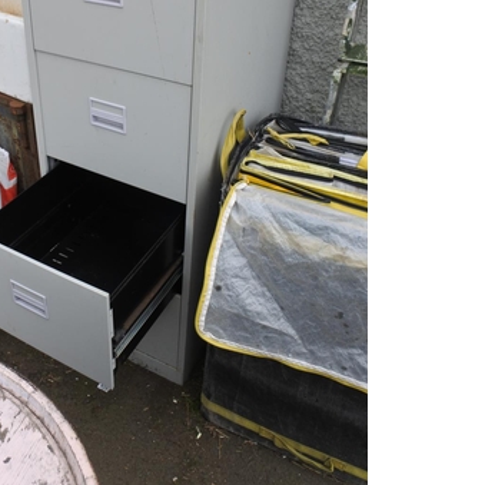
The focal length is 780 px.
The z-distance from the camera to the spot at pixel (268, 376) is 6.0 feet.
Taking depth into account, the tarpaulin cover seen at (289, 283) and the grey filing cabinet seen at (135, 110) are 1.7 feet apart.
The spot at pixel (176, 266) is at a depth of 6.2 feet.
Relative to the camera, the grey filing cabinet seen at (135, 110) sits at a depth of 5.8 feet.
